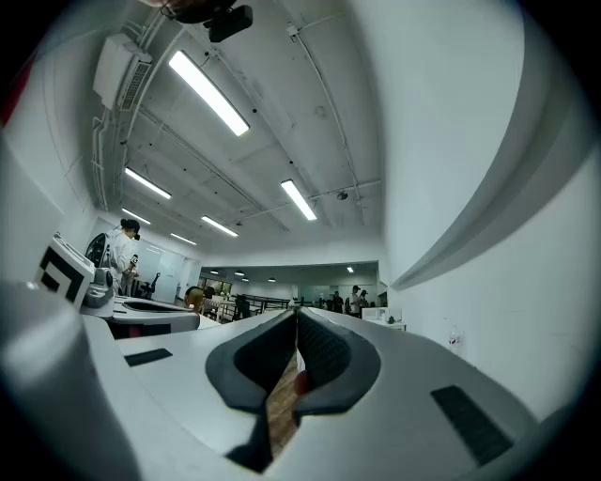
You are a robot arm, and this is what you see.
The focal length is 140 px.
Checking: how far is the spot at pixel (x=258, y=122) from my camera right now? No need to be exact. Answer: approx. 1.7 m
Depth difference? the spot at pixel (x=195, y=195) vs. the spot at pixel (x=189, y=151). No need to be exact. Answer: approx. 1.6 m
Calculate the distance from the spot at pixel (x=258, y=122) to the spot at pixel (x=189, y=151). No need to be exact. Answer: approx. 1.5 m
